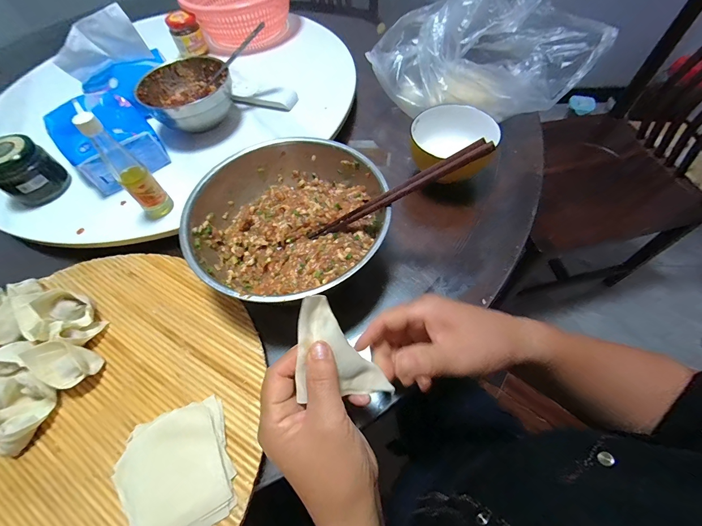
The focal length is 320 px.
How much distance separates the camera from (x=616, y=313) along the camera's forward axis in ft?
3.72

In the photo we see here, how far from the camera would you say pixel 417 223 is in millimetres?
431

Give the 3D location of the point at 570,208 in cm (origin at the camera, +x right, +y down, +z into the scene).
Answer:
(77.6, -19.1, 111.6)

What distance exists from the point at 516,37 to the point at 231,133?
52.2 centimetres

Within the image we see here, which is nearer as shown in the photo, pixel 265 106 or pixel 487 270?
pixel 487 270

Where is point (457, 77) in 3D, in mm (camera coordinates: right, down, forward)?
(148, -258, 440)

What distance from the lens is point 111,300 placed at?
1.227 feet

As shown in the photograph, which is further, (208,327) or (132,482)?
(208,327)

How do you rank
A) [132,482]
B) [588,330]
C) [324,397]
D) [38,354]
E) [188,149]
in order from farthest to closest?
[588,330] → [188,149] → [38,354] → [132,482] → [324,397]

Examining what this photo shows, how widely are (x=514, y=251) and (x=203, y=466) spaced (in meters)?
0.40

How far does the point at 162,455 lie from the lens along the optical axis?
10.99 inches

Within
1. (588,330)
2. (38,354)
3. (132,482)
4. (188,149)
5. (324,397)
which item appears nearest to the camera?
(324,397)

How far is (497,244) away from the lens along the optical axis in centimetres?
40.4

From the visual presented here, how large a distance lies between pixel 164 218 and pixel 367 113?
1.285ft

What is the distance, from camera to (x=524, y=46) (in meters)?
0.55

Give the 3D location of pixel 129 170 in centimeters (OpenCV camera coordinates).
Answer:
(-25.8, -10.8, 36.8)

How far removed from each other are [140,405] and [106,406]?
0.04 m

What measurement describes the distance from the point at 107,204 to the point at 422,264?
0.44 m

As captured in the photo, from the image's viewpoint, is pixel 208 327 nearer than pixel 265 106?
Yes

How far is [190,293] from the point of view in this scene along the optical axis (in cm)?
37.4

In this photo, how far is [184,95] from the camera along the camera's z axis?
0.51 m

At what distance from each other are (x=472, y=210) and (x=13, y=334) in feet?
1.83

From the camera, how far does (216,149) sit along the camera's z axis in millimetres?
501
